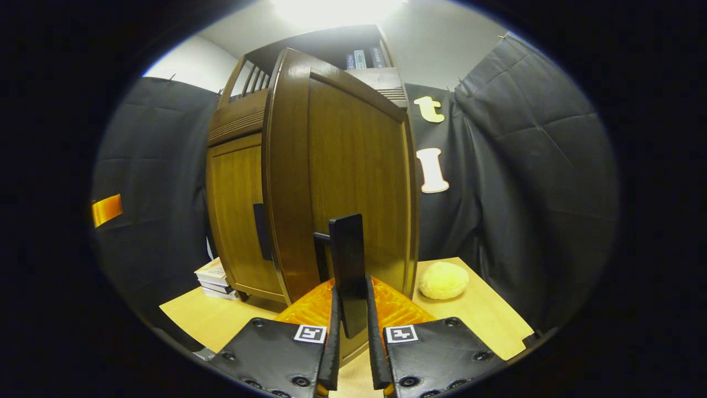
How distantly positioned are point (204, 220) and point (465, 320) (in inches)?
53.37

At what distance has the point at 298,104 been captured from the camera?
5.36 inches

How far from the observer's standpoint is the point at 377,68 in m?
0.312

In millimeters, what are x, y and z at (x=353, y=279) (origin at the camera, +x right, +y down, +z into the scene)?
(-1, 63, 118)

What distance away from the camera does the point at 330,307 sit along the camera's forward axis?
90mm

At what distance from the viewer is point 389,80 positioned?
1.012 ft

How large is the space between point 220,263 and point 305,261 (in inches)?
29.15

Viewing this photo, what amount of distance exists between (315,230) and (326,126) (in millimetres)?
116

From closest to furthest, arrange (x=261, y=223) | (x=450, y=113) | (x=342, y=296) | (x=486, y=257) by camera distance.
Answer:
(x=342, y=296) → (x=261, y=223) → (x=486, y=257) → (x=450, y=113)

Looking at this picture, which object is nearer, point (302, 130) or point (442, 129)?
point (302, 130)

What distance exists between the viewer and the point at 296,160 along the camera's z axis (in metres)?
0.141

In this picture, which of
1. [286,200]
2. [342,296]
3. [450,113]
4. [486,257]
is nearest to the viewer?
[342,296]

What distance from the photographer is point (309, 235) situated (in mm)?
150

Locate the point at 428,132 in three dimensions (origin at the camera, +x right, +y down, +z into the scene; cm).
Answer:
(51.7, -55.8, 107.8)

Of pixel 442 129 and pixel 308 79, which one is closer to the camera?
pixel 308 79

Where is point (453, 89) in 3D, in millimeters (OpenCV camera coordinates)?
(859, -1125, 1070)

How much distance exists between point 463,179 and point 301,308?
1270 millimetres

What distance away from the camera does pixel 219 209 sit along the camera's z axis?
394mm

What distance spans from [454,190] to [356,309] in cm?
119.6

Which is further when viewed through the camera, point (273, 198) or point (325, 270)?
point (325, 270)

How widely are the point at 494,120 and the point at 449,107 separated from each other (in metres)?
0.548

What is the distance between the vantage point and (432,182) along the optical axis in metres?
1.080

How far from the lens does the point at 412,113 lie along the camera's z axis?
1086mm
